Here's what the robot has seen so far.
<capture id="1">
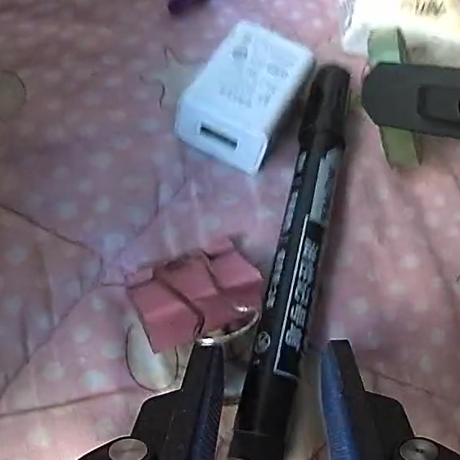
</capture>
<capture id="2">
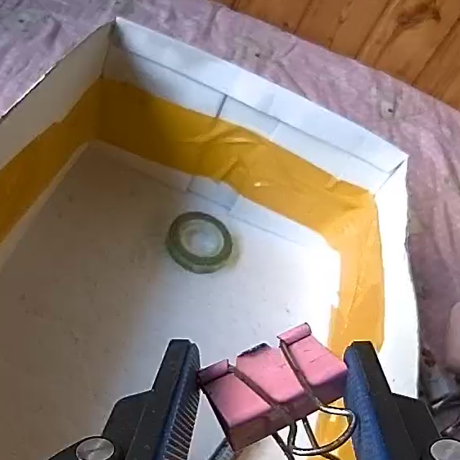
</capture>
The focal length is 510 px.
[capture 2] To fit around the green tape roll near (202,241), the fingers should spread 5.0 cm.
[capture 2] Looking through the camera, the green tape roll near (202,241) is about 36.3 cm away.
